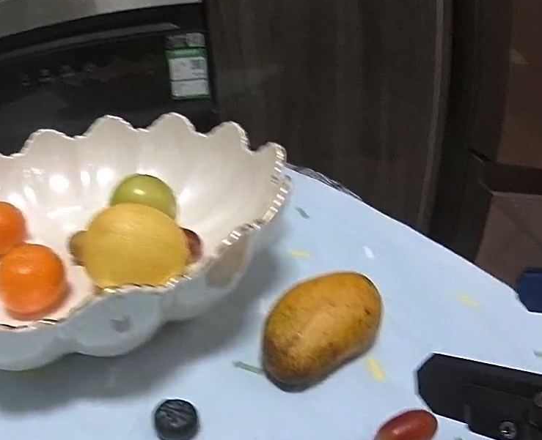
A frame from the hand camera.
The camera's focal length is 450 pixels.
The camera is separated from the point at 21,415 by 183 mm.
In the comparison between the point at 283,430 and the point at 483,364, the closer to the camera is the point at 483,364.
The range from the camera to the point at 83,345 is 178 mm.
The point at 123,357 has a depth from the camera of 224 mm.
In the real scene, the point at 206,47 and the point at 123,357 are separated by 428 mm, point to point.
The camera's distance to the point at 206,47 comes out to 536 mm.
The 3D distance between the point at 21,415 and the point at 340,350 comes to 164 mm.
